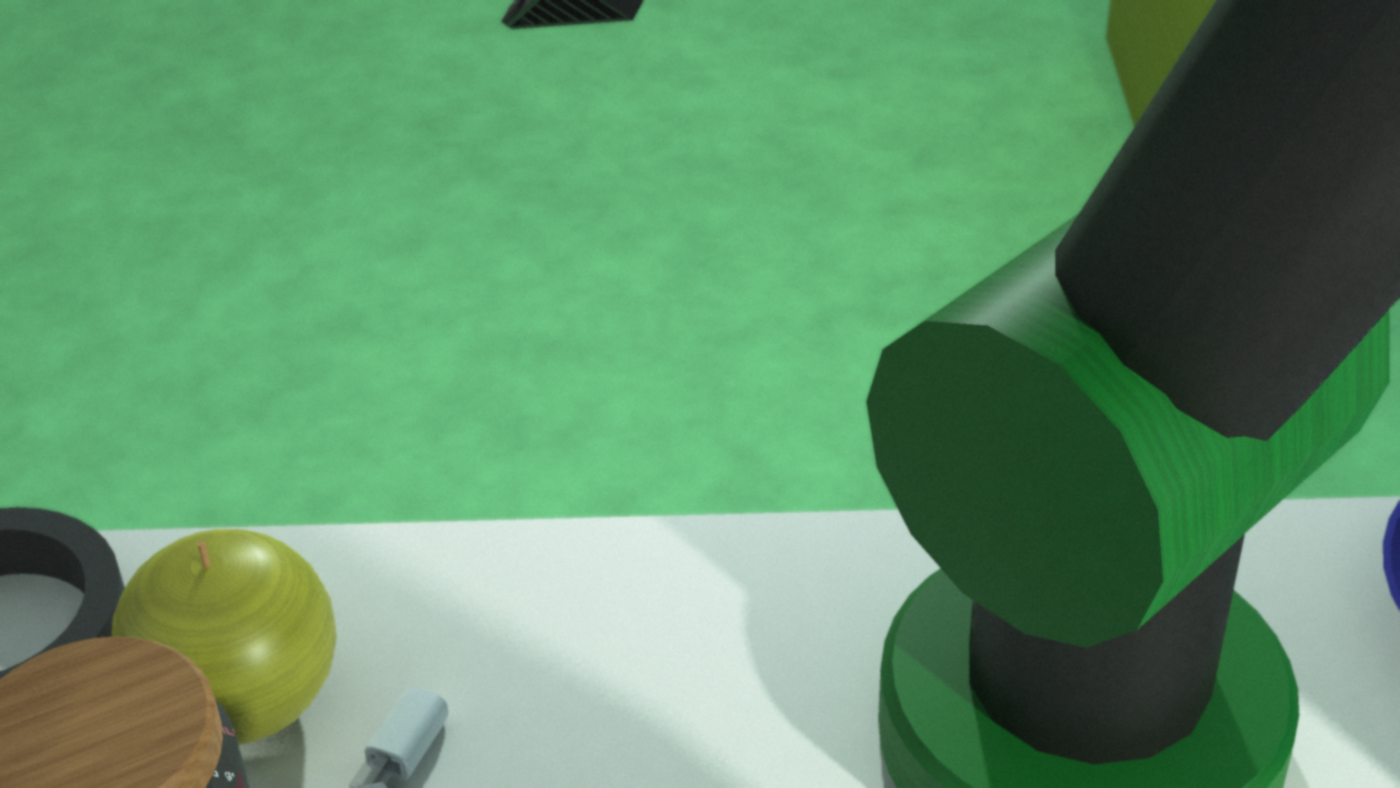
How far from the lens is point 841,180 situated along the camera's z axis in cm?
247.7

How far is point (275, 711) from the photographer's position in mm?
694

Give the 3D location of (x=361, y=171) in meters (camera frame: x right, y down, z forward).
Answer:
(-0.417, -0.274, 2.519)

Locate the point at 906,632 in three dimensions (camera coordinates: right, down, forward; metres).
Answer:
(0.072, 0.083, 0.709)

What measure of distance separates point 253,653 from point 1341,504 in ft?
1.38

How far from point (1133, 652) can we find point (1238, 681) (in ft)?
0.26

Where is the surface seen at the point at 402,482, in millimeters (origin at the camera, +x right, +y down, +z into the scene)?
(-303, 90, 2084)

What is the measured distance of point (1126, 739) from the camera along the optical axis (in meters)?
0.66

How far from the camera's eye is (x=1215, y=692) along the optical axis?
685 millimetres

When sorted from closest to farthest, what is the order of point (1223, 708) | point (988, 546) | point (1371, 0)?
point (1371, 0)
point (988, 546)
point (1223, 708)

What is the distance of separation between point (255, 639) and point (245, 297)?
5.572ft

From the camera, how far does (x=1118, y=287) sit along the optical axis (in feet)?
1.77

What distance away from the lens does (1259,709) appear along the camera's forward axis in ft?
2.23

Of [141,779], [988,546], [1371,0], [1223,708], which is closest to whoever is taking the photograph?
[1371,0]

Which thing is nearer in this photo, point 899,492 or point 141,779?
point 141,779

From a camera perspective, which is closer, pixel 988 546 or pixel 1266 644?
pixel 988 546

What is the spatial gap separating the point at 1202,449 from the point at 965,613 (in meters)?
0.18

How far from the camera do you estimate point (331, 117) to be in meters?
2.62

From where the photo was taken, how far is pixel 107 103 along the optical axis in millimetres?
2655

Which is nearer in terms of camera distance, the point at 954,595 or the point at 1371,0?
the point at 1371,0

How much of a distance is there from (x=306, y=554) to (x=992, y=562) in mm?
306

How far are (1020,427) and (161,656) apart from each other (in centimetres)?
25.4

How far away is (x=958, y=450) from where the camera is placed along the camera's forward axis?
0.59 m
